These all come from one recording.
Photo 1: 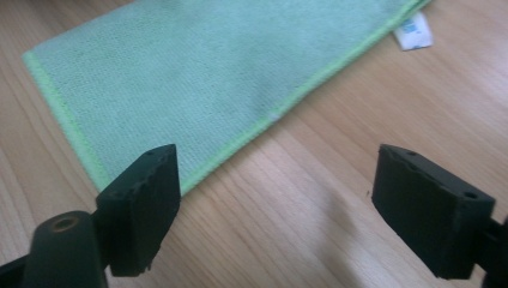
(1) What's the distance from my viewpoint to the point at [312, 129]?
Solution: 5.5 in.
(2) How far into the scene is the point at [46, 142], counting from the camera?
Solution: 5.4 in.
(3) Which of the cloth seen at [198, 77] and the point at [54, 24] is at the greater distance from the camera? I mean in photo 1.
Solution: The point at [54, 24].
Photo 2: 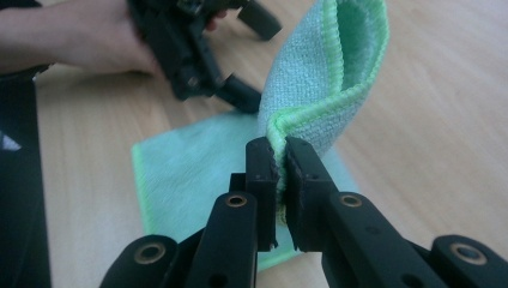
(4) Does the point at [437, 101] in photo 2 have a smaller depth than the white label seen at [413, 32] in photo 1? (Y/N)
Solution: N.
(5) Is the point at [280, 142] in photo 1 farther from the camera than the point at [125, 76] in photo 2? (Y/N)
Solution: N.
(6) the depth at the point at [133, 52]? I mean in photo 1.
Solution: 6.1 in.
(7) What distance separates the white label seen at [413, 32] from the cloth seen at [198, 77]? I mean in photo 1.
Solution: 5.5 in.
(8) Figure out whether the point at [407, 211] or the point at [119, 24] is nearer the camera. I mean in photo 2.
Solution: The point at [407, 211].
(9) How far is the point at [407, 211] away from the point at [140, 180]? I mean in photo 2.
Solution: 7.6 in.
